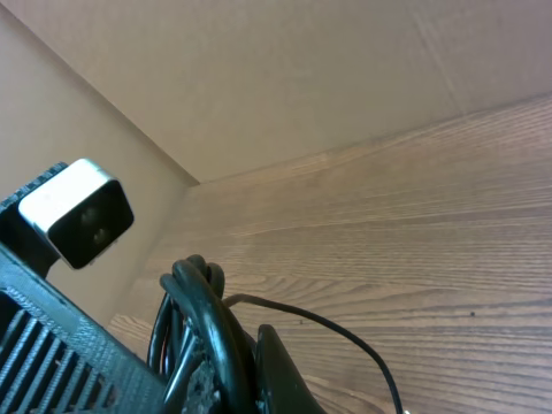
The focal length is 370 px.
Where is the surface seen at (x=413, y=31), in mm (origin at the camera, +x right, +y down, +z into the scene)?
(164, -210, 454)

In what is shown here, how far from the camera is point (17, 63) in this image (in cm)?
78.9

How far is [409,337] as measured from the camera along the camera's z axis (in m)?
0.383

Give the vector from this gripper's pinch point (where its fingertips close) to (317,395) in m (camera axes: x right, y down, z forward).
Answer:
(0.051, 0.170, 0.313)

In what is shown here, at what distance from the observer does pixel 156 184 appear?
0.992m

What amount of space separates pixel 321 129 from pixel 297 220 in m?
0.165

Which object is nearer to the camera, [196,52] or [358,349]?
[358,349]

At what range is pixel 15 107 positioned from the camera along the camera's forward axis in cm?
78.2

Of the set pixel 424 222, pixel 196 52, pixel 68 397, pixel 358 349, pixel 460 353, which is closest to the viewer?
pixel 68 397

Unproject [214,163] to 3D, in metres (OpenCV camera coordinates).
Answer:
(-0.149, -0.104, 0.894)

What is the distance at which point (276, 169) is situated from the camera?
772 mm

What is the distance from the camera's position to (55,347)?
0.107 meters

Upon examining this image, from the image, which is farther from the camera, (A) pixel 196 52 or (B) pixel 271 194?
(B) pixel 271 194

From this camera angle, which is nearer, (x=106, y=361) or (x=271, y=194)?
(x=106, y=361)

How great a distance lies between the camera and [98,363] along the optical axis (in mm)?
106

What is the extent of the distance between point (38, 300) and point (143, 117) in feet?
2.696

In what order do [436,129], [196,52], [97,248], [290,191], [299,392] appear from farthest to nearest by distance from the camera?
[290,191] → [196,52] → [436,129] → [97,248] → [299,392]

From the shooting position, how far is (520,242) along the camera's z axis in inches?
14.54

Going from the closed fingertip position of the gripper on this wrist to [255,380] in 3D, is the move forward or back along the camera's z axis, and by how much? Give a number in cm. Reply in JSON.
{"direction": "back", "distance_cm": 2.0}

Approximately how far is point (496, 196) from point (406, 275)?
12.7 centimetres

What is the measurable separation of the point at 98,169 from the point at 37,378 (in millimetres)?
103

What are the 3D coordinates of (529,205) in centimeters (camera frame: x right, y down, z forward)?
(25.1, -0.2, 38.5)

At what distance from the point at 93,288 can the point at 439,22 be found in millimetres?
852

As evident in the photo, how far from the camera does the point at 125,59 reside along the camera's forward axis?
70.9 centimetres

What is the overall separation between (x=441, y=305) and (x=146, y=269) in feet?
2.353

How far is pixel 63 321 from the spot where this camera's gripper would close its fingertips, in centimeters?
6.0

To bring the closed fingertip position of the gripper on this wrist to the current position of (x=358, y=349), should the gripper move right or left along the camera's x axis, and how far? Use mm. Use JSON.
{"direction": "right", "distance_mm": 95}
